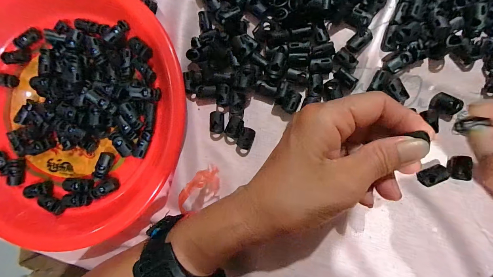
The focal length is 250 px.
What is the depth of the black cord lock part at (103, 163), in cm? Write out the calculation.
Edges: (110, 152), (98, 179)
Actual size ≈ 2.9 cm
Size in the image = √((110 − 98)² + (179 − 152)²) = 30 px
Distance from the camera = focal length × actual size / size in the image = 250 × 2.9 / 30 = 24.2 cm
